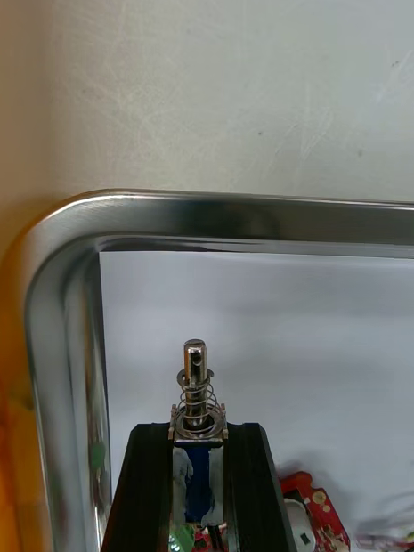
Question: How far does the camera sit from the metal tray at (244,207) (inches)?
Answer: 3.7 inches.

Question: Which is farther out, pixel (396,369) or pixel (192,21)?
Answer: Pixel (396,369).

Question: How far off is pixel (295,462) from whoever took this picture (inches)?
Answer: 6.3 inches.

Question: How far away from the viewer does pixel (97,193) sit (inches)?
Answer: 3.6 inches.

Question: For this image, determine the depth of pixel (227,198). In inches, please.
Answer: 3.7 inches.

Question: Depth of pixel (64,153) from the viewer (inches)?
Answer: 4.5 inches.

